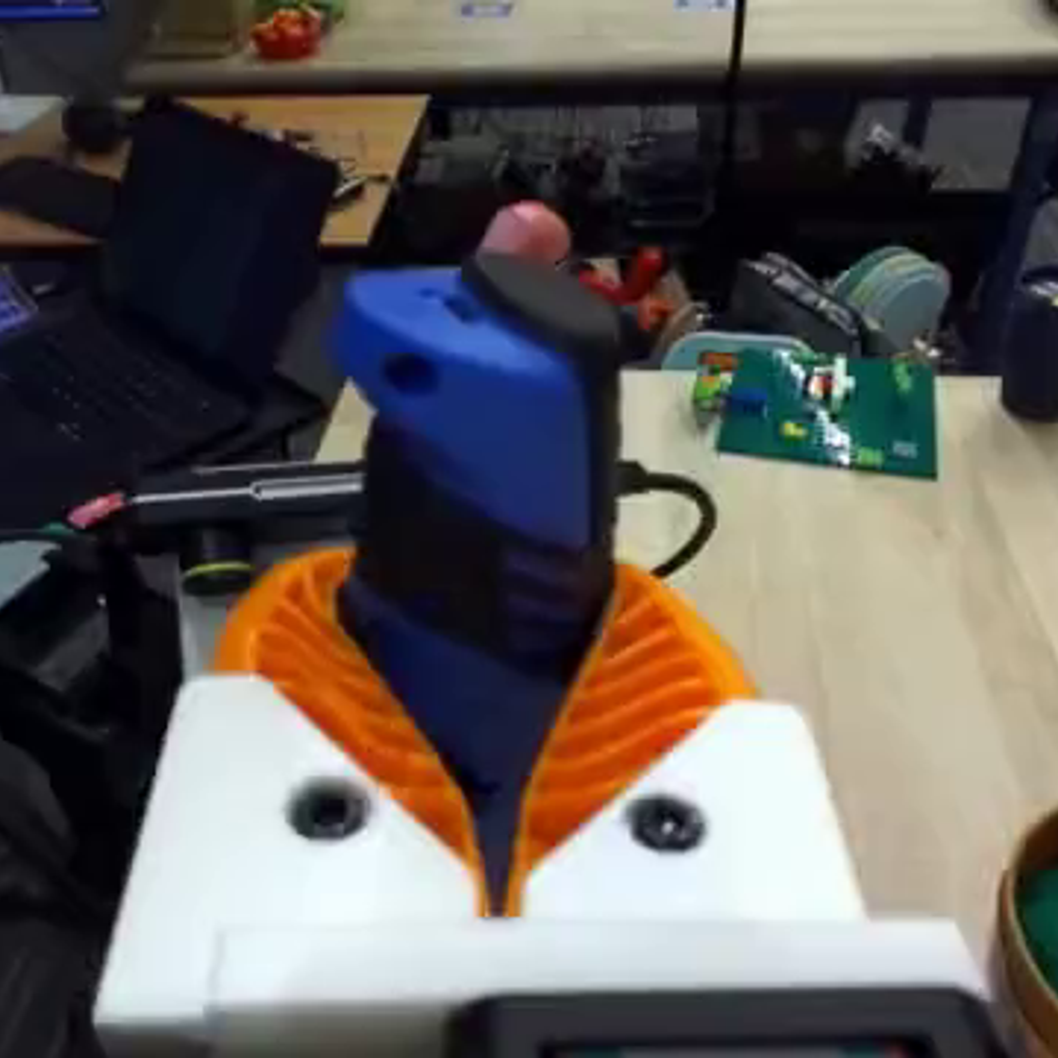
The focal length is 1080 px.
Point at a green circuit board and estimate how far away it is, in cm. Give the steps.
Position in the image: (815, 409)
Endpoints: (692, 389), (934, 420)
Apparent span = √((934 - 692)² + (420 - 389)²) = 244 px
Real span ≈ 19.3 cm
Depth = focal length × real span / apparent span = 1080 × 19.3 / 244 = 85.4 cm
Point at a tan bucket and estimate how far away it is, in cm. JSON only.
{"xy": [1035, 880], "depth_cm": 44.5}
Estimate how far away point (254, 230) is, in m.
0.93
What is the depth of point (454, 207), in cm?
267.4
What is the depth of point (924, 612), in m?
0.68
